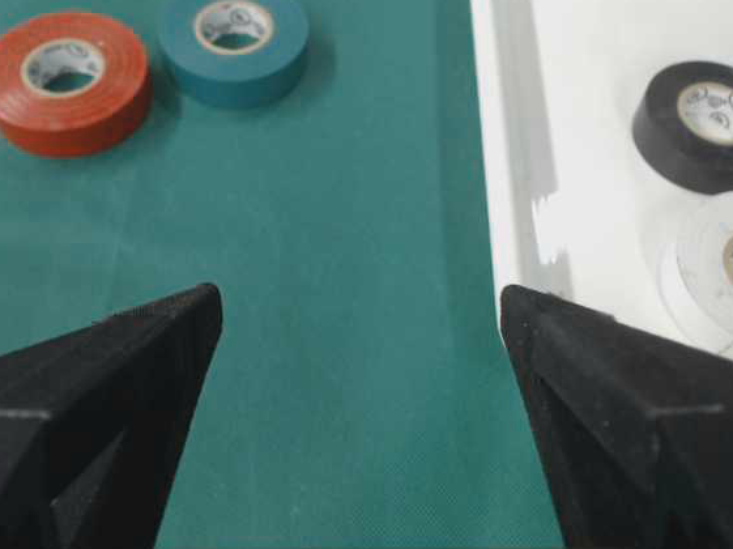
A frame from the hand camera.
Q: The surface at [536, 114] is how far from the surface at [609, 139]? (in centimetres) No need to be exact. Answer in JSON.
A: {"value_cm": 4}
Q: Please tell me the depth of the surface at [717, 266] as seen from the camera. (in centimetres) No need to be exact. Answer in JSON.
A: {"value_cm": 34}
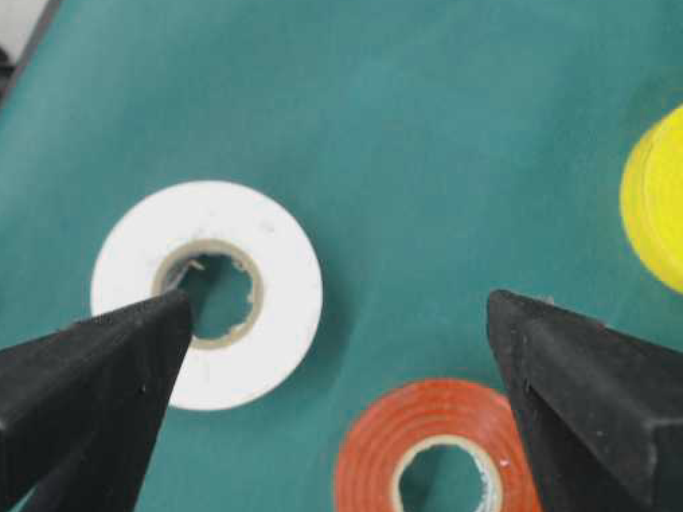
Q: The surface at [472, 100] is how far from the surface at [241, 432]? (in centimetres) No need to be exact. Answer in JSON.
A: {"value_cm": 14}
Q: Please tell me the depth of the surface at [172, 441] as seen from the camera. (in centimetres) No need to be exact. Answer in JSON.
A: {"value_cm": 29}
